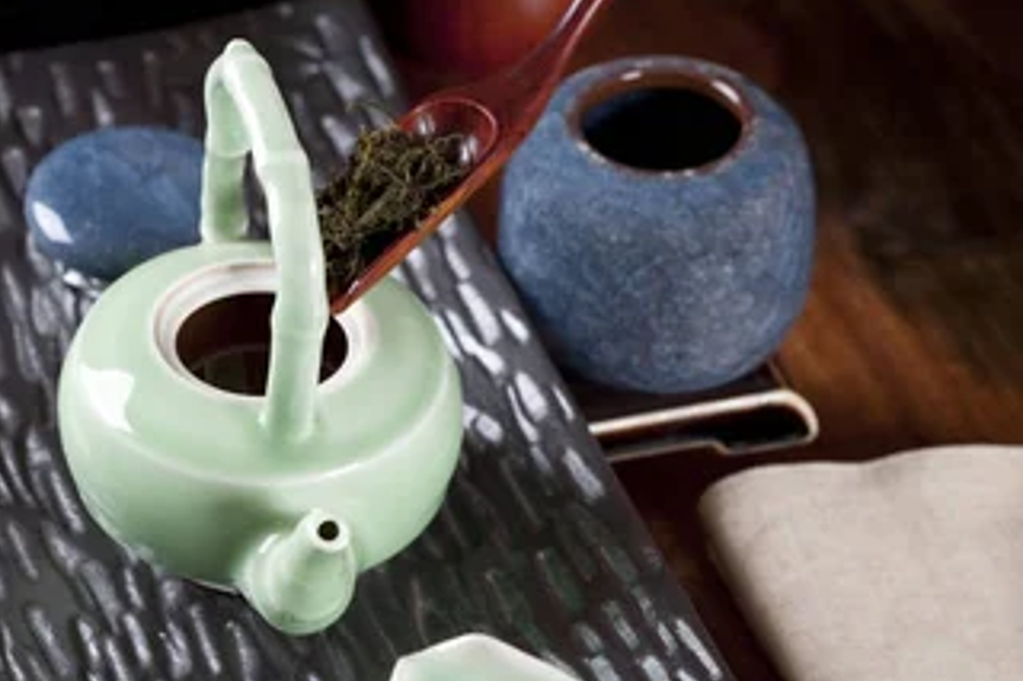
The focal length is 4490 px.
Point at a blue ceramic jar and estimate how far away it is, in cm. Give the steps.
Location: (660, 225)
Endpoints: (656, 59), (663, 391)
Size in the image = √((663 − 656)² + (391 − 59)²) = 332 px
True size ≈ 8.5 cm
Depth = focal length × true size ÷ size in the image = 4490 × 8.5 ÷ 332 = 115.0 cm
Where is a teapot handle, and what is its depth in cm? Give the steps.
Location: (289, 225)
Endpoints: (231, 43), (308, 433)
Size in the image = √((308 − 231)² + (433 − 43)²) = 398 px
True size ≈ 8.7 cm
Depth = focal length × true size ÷ size in the image = 4490 × 8.7 ÷ 398 = 98.1 cm
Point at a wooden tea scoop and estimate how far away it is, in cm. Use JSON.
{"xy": [541, 68], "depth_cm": 108.3}
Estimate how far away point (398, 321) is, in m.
1.041
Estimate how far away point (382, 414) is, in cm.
102.0
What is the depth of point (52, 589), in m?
1.052
